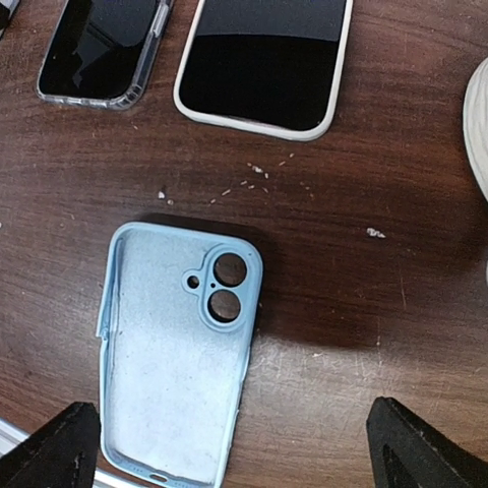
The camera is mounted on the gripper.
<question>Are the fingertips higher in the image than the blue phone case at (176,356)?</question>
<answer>no</answer>
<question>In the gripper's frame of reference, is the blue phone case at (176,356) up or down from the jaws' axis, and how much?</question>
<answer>33 millimetres down</answer>
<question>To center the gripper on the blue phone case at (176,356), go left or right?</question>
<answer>left</answer>
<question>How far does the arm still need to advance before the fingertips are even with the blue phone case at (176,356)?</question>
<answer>68 millimetres</answer>
